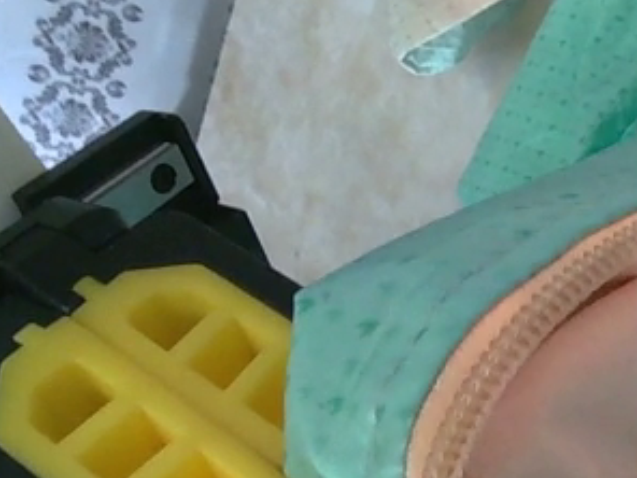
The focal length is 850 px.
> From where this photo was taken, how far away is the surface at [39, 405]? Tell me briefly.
Around 119 mm.
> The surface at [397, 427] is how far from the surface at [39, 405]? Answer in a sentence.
That's roughly 50 mm.
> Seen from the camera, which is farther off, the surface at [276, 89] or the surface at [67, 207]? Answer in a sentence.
The more distant is the surface at [276, 89].
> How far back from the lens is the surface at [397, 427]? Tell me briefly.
Roughly 104 mm from the viewpoint.
